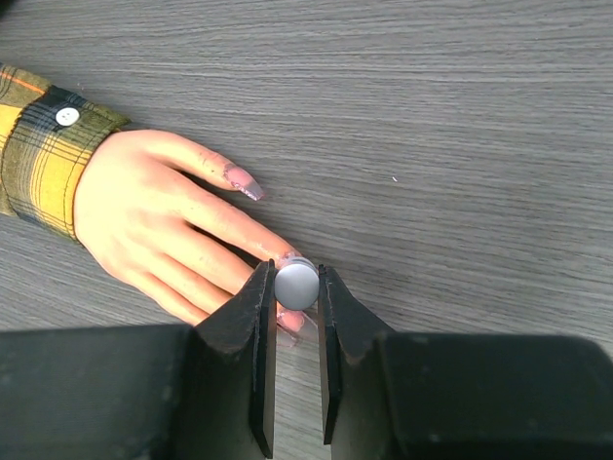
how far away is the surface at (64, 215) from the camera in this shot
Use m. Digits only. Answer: 0.211
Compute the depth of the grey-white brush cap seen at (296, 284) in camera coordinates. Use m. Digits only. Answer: 0.127
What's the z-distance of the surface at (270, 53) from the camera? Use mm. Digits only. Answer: 222
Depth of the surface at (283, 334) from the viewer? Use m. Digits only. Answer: 0.183
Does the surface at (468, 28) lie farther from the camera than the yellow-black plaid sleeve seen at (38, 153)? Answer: no
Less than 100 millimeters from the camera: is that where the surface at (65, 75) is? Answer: no
